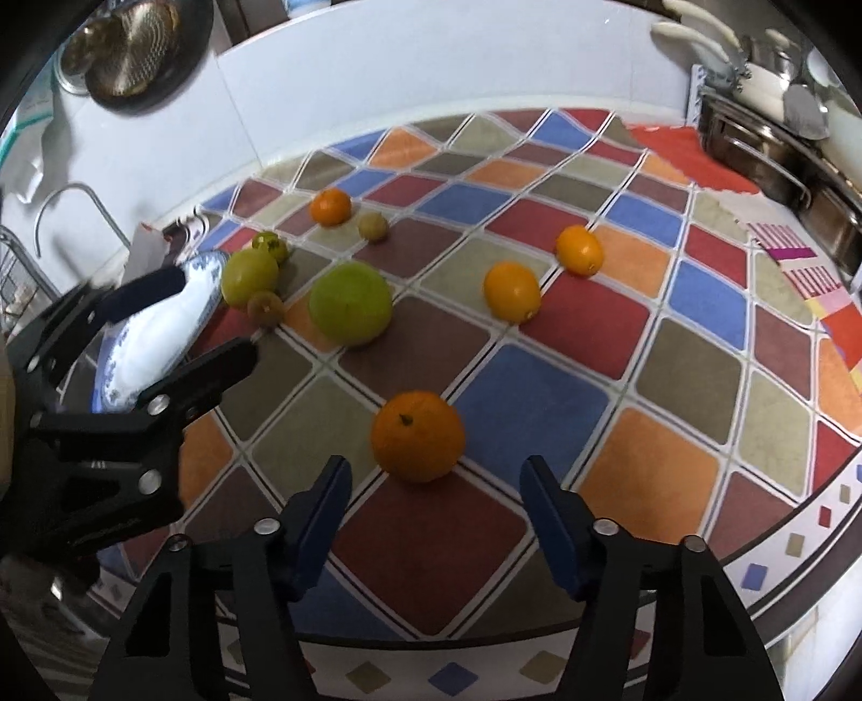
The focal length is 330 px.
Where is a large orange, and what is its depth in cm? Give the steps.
Location: (418, 444)
Endpoints: (371, 448), (463, 426)
Size in the image = sqrt((463 - 371)^2 + (448 - 426)^2) = 95 px
Physical size ≈ 4.0 cm
Distance = focal length * physical size / size in the image = 330 * 4.0 / 95 = 13.9 cm
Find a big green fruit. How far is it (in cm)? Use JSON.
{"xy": [350, 303], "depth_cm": 17.2}
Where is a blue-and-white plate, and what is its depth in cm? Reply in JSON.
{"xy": [162, 335], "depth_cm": 26.2}
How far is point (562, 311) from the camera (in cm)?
19.2
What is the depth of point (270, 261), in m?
0.228
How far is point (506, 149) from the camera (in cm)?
34.5
